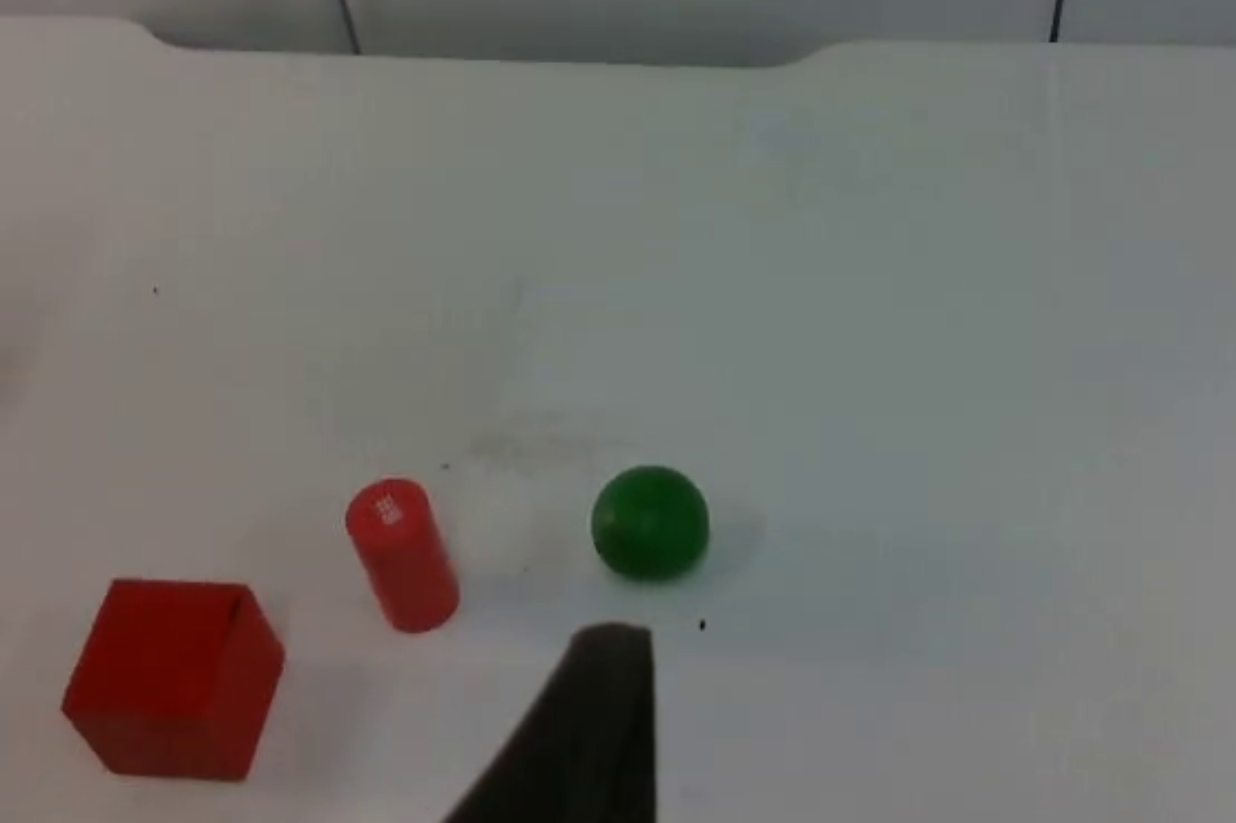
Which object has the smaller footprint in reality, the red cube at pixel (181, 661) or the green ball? The green ball
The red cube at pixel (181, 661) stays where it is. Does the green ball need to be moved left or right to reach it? Left
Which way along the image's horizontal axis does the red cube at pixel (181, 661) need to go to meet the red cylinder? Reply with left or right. Right
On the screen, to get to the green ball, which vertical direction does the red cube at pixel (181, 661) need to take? Up
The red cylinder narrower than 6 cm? Yes
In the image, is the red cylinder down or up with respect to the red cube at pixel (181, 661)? Up
